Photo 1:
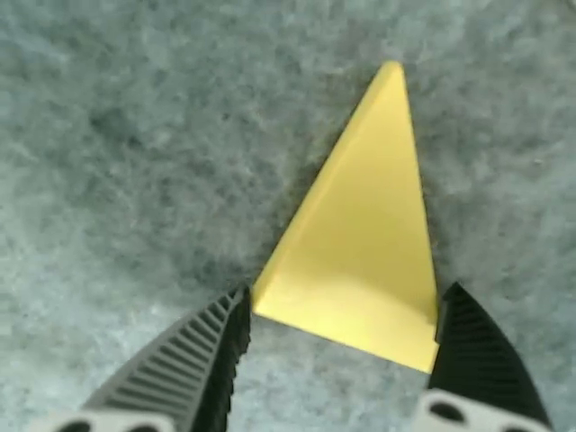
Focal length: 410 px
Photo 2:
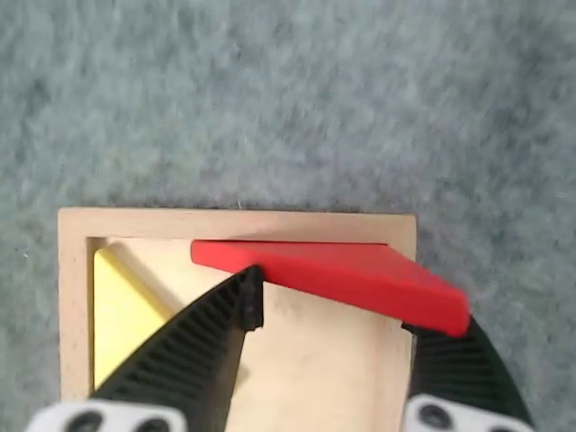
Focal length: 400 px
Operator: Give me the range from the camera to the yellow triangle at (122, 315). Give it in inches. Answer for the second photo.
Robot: It's roughly 5.7 in from the lens.
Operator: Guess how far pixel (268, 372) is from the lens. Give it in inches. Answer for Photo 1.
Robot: Maybe 5.5 in.
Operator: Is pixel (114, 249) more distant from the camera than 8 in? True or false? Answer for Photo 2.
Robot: False
